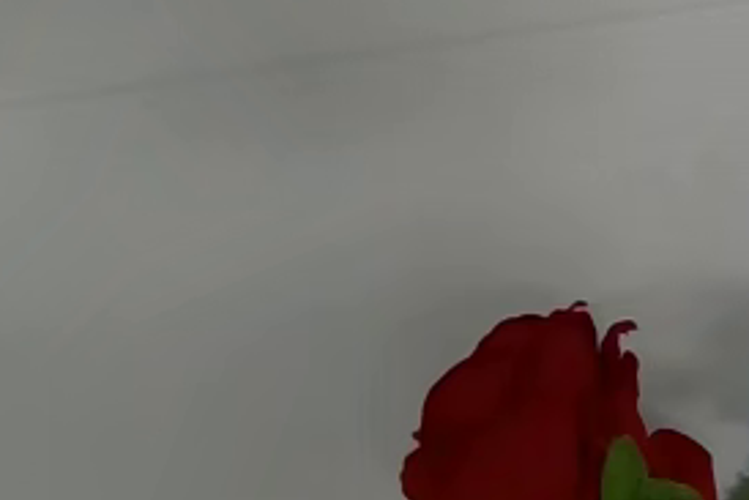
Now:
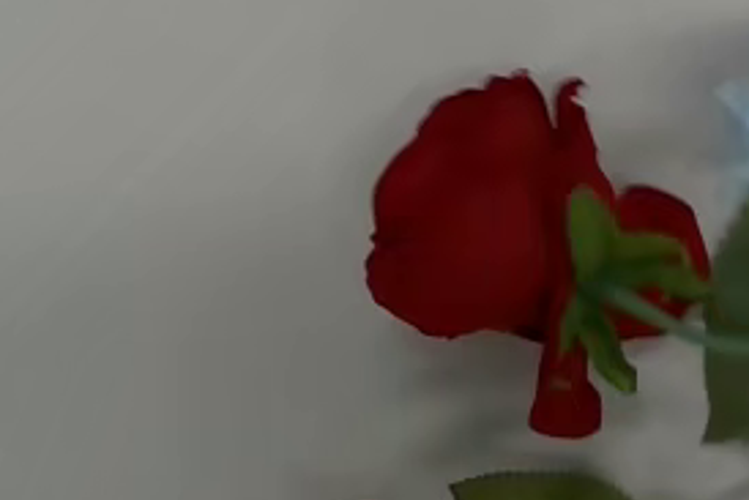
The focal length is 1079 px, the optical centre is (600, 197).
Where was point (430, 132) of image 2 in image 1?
[489, 350]
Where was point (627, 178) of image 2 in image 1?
[658, 419]
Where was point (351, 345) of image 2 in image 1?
out of view
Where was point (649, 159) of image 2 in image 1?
[678, 401]
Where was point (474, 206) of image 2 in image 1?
[520, 431]
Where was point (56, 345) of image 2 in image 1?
[84, 466]
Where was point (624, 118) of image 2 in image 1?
[662, 357]
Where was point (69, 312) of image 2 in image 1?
[104, 437]
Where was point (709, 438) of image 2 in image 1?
out of view
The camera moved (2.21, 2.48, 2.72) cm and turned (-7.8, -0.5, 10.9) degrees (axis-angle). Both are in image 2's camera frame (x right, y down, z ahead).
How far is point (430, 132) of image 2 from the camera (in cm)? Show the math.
In image 1: (489, 350)
Lens distortion: small
With the camera's turn undone = (489, 350) rotated by (7.8, 0.5, -10.9) degrees = (516, 220)
Parallax in y = 220 - 132 = 88 px
Pixels from centre = 220 - 197 = 23 px
Depth = (focal length × move down - pixels from centre × move ahead) / parallax = (1079 × 2.48 - 23 × 2.72) / 88 = (2675.92 - 62.56) / 88 = 2613.36 / 88 = 29.7 cm
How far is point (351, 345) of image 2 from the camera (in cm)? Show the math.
In image 1: out of view, so can't triangulate
Estimated depth ≈ 34.8 cm
